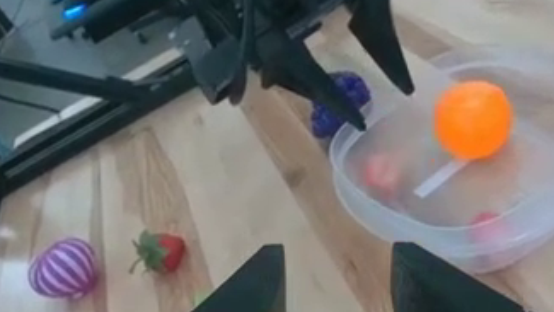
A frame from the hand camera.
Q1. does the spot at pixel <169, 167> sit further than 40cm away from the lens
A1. Yes.

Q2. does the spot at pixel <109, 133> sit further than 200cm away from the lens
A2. No.

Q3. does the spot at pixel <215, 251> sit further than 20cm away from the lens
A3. Yes.

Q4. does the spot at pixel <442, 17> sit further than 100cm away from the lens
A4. No.

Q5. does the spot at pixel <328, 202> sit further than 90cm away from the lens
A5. No.

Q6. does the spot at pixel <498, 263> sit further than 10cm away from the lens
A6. Yes.

